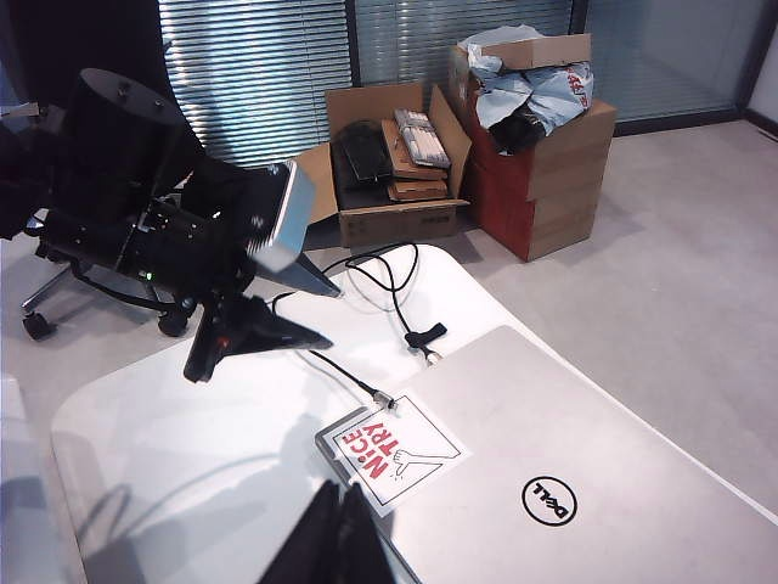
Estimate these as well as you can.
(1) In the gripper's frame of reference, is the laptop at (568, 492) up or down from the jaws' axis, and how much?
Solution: Shift 27.0 cm down.
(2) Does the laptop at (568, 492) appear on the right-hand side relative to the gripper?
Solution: Yes.
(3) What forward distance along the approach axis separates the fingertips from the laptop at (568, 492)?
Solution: The laptop at (568, 492) is 22.0 cm ahead.
